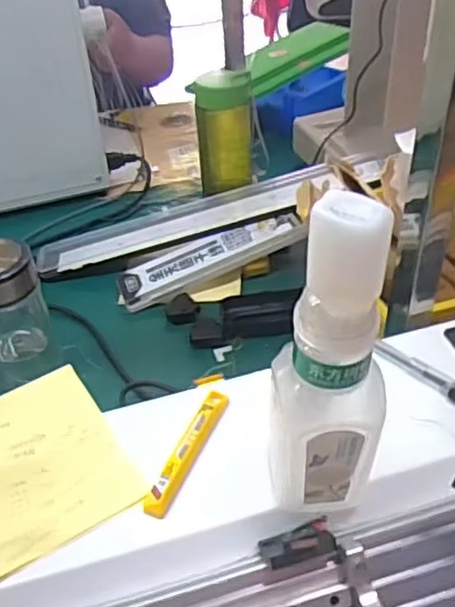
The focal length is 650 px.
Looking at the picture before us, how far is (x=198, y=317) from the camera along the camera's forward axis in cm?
74.4

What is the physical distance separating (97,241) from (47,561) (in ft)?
1.82

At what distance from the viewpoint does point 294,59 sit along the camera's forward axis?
3.679 ft

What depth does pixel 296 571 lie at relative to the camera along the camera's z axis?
1.278 feet

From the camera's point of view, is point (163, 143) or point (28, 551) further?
point (163, 143)

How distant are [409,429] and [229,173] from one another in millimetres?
469

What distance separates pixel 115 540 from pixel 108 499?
0.089 ft

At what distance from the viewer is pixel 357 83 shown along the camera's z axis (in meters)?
0.85

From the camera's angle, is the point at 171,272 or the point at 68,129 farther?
the point at 68,129

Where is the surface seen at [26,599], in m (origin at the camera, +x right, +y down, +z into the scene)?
(-0.120, 0.177, 0.375)

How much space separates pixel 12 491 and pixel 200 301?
1.243ft

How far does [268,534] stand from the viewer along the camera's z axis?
1.324 feet

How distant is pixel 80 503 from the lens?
0.41 metres

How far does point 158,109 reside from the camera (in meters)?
1.18

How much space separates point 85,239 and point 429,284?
51.8 cm

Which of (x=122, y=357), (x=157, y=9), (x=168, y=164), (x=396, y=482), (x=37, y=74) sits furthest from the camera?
(x=157, y=9)

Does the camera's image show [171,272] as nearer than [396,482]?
No

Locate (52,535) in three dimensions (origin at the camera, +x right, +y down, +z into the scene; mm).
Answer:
(-108, 143, 389)

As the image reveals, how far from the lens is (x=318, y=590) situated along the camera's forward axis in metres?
0.38

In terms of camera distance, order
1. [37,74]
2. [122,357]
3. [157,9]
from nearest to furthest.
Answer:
[122,357] < [37,74] < [157,9]

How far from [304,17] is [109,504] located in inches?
89.68

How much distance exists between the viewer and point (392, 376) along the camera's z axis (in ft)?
1.55

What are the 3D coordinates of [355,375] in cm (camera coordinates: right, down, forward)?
(6.4, 3.6, 32.7)
